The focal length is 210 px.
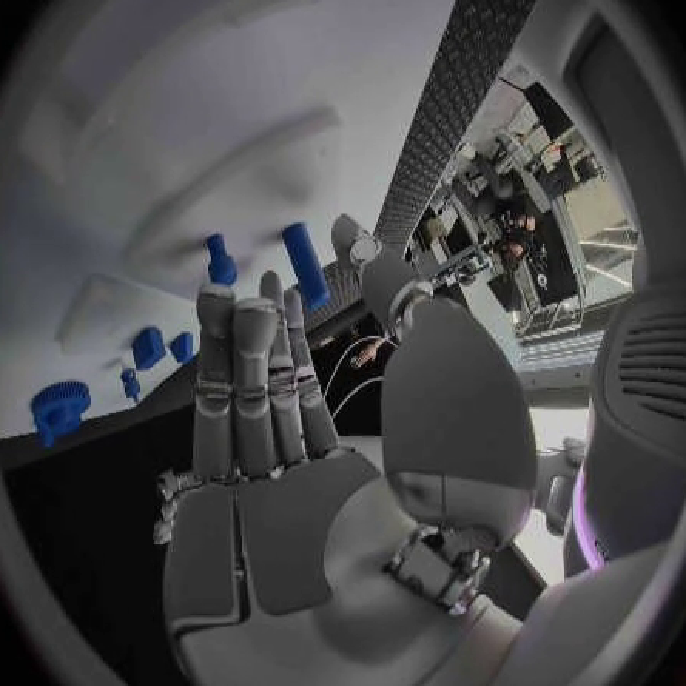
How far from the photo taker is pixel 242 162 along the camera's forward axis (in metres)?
0.061

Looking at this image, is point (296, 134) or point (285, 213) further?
point (285, 213)

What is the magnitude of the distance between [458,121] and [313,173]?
0.117 metres

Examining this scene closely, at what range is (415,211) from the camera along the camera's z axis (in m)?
0.228

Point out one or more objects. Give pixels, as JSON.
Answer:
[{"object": "white board", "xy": [165, 137]}, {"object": "blue gear", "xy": [59, 410]}]

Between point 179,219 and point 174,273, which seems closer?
point 179,219

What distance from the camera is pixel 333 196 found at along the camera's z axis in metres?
0.114

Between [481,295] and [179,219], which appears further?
[481,295]

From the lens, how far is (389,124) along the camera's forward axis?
0.081 m

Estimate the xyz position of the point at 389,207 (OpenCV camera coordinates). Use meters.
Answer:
(0.045, -0.106, 0.181)

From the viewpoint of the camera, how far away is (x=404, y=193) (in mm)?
171

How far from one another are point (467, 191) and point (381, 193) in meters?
2.322

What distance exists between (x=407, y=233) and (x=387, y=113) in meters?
0.232

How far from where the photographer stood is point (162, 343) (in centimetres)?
10.7

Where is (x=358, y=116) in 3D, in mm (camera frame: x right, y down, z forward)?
(7, -80, 70)

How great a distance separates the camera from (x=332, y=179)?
0.099 m

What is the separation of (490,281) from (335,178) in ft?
10.691

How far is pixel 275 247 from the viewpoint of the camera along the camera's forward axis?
4.94 inches
